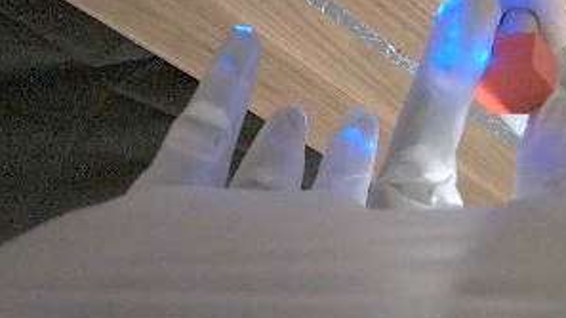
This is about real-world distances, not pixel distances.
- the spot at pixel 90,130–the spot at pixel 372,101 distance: 12.8 inches
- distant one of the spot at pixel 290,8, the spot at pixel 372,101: The spot at pixel 372,101
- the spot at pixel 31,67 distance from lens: 20.5 inches
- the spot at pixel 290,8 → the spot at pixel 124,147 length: 10.8 inches
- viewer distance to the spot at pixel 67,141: 20.3 inches
